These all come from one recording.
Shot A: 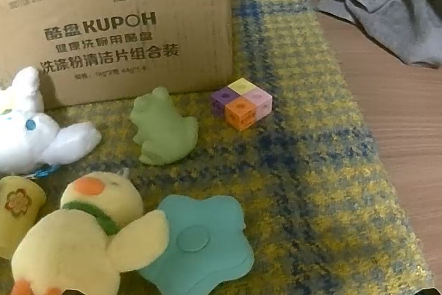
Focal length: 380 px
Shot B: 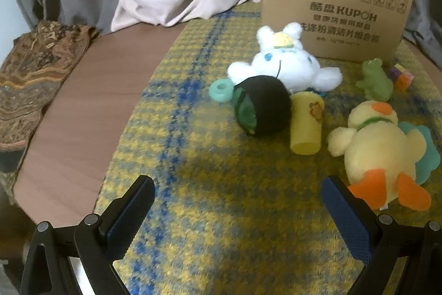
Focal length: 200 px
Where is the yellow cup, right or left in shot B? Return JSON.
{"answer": "right"}
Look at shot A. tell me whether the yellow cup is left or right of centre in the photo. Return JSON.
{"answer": "left"}
